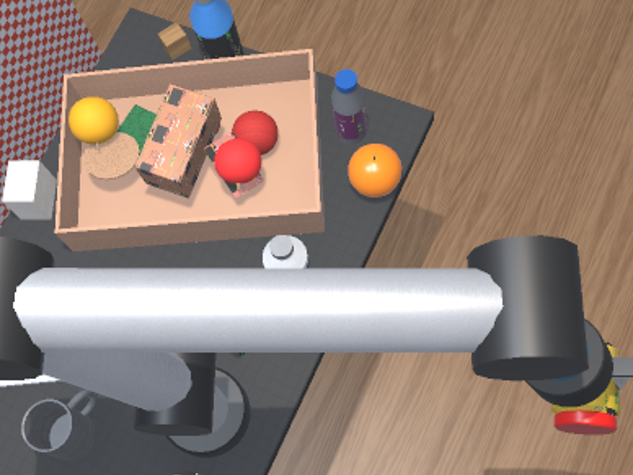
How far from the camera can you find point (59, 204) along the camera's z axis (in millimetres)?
1210

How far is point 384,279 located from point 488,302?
8.5cm

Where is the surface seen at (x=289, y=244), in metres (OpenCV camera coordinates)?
(-0.035, 0.009, 1.096)

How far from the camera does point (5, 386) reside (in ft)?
3.889

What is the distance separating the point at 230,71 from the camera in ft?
4.256

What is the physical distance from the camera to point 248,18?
7.369 feet

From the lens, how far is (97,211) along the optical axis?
1.282 metres

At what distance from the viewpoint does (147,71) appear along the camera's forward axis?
128.4 centimetres

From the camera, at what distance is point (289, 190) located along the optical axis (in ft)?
4.151

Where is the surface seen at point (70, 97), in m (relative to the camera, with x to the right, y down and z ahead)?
(-0.376, -0.215, 1.296)

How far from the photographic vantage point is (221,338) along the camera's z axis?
2.219ft

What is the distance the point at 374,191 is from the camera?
3.961ft

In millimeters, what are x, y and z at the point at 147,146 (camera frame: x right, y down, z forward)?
(-235, -127, 1179)
